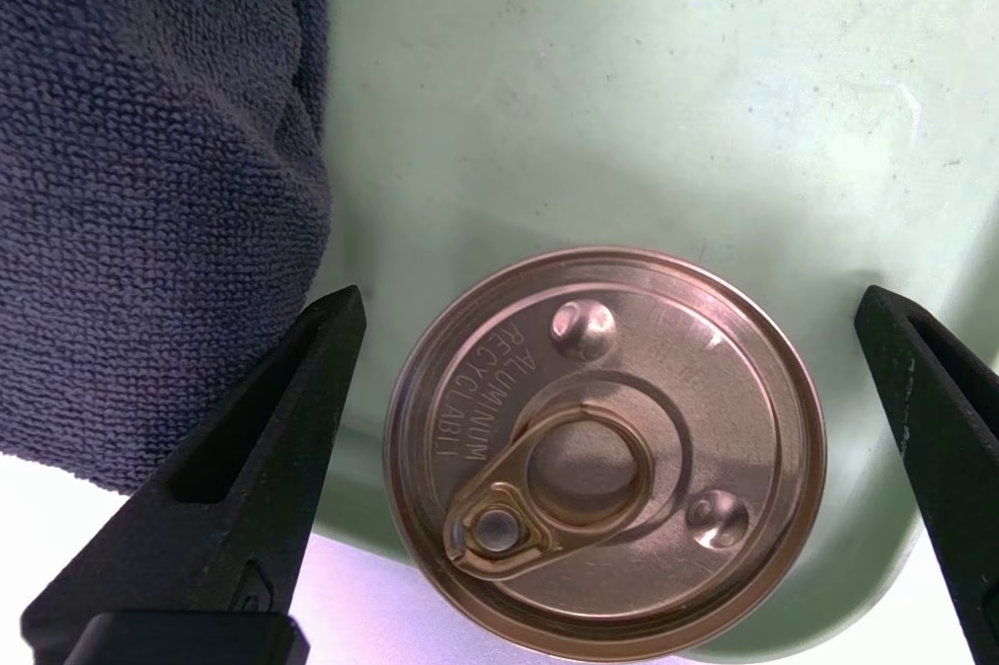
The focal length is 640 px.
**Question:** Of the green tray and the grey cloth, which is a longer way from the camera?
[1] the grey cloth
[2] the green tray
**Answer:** 2

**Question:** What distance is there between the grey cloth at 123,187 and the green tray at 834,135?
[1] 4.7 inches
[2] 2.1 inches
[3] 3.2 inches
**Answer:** 1

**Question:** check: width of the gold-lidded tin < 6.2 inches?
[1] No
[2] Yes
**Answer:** 2

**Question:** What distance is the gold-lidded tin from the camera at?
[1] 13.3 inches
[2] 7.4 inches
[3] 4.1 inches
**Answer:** 3

